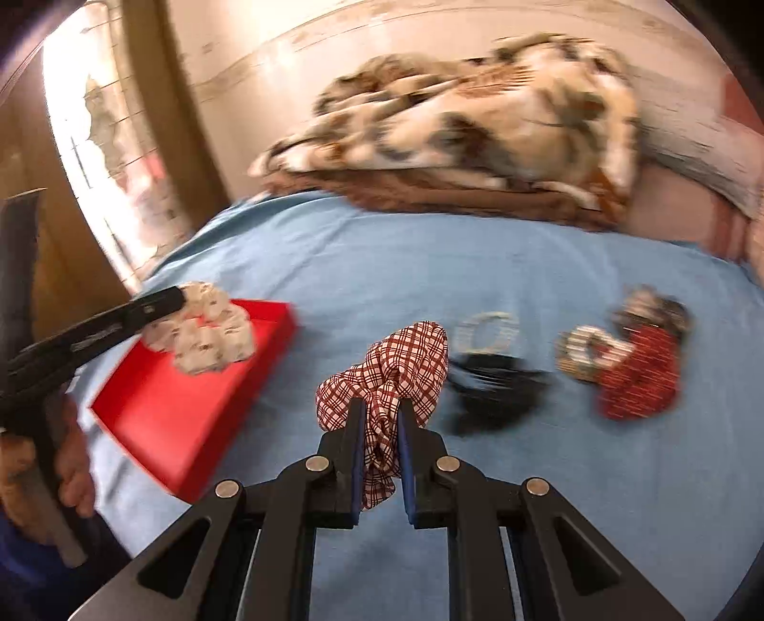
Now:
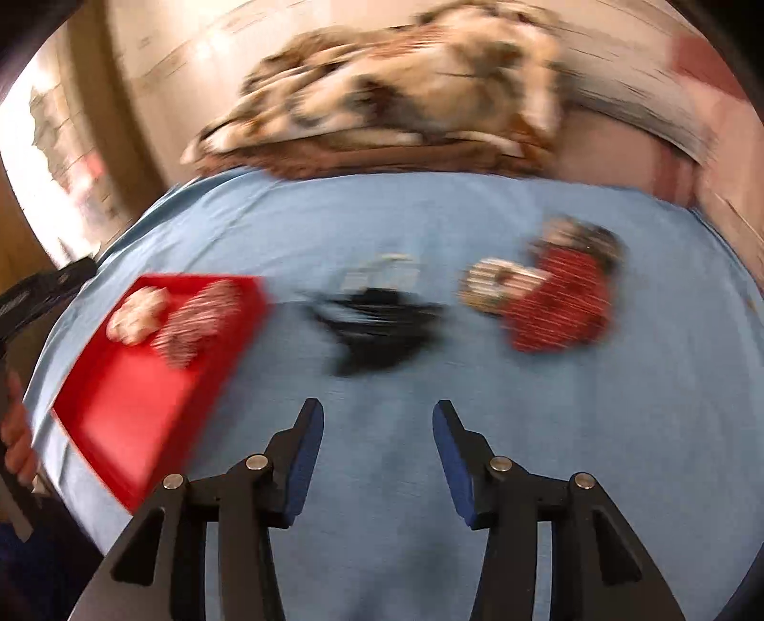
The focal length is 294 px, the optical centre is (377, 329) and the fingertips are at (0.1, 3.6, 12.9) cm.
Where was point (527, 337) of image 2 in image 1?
[615, 406]
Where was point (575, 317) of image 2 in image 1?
[654, 391]
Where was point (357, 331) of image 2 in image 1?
[477, 396]
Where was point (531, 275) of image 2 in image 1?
[618, 347]
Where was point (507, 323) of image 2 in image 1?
[598, 393]
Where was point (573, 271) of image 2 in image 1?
[653, 346]
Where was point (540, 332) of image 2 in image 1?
[625, 403]
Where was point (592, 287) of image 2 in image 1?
[668, 362]
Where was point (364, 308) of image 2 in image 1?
[480, 372]
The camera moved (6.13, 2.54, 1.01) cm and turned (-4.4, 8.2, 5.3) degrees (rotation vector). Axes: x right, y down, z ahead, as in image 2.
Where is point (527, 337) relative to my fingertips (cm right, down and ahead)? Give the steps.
Match in image 1: (615, 406)
Lens distortion: too large to triangulate
Estimated depth ≈ 18.6 cm
Right of the camera ≈ 10.5 cm
Down from the camera ≈ 0.5 cm
From the fingertips = (right, down, depth) - fingertips = (10.5, 0.5, 18.6) - (0.1, 3.6, 12.9) = (10.4, -3.1, 5.7) cm
Would the fingertips close on that exact spot? no
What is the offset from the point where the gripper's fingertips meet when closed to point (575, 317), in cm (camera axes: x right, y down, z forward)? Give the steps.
Match in image 1: (654, 391)
Lens distortion: too large to triangulate
Estimated depth ≈ 16.7 cm
Right of the camera ≈ 13.5 cm
Down from the camera ≈ -0.8 cm
From the fingertips = (right, down, depth) - fingertips = (13.5, -0.8, 16.7) - (0.1, 3.6, 12.9) = (13.4, -4.4, 3.8) cm
Would the fingertips close on that exact spot? no
